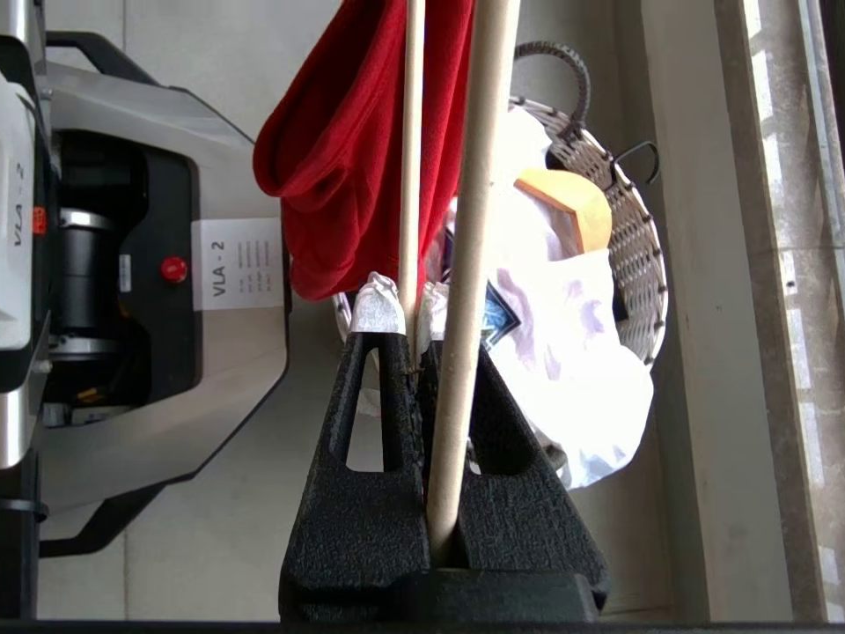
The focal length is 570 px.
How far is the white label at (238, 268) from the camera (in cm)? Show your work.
Real span ≈ 10.1 cm
Endpoints: (237, 220), (239, 308)
Span in the image = √((239 - 237)² + (308 - 220)²) = 88 px
Distance from the camera = focal length × real span / span in the image = 570 × 10.1 / 88 = 65.4 cm
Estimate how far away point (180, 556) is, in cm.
81.7
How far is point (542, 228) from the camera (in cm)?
62.2
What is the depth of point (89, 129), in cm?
63.7
